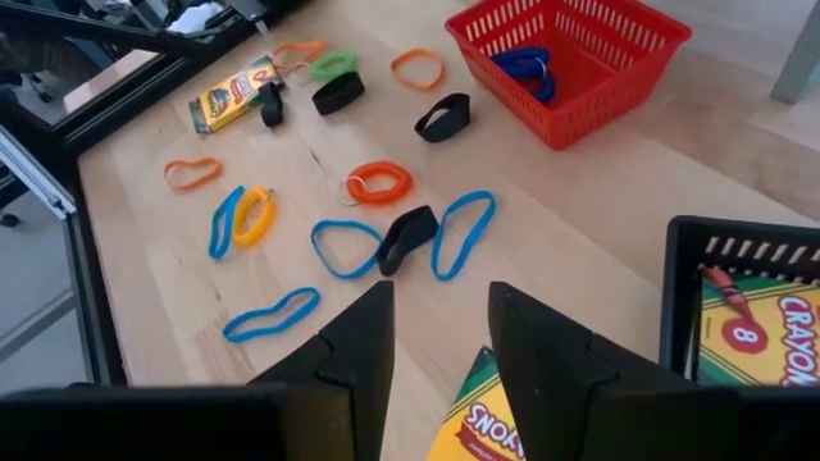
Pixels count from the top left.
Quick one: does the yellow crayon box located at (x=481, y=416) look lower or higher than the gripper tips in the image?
Lower.
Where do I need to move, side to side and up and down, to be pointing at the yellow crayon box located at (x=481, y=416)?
Right 0.030 m; down 0.123 m.
